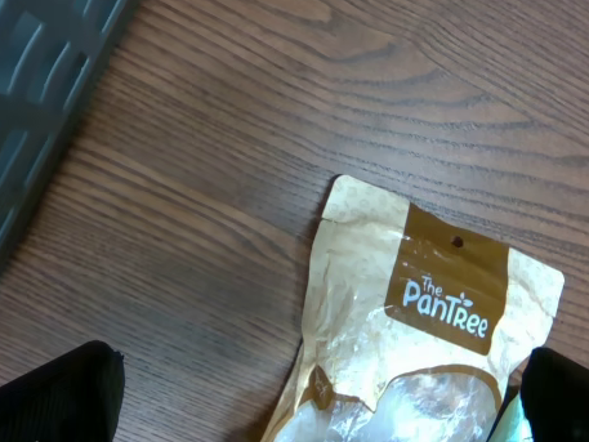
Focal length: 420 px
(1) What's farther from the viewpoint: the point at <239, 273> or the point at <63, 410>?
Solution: The point at <239, 273>
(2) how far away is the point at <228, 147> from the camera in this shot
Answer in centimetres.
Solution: Approximately 23.1cm
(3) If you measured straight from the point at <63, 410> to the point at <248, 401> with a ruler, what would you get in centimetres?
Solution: Approximately 17.9cm
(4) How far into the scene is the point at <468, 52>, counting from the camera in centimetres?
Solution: Approximately 23.2cm
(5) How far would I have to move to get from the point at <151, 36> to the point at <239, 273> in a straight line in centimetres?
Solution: Approximately 13.6cm
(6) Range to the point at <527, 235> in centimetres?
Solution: Approximately 24.2cm
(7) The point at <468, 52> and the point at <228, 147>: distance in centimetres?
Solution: Approximately 14.6cm
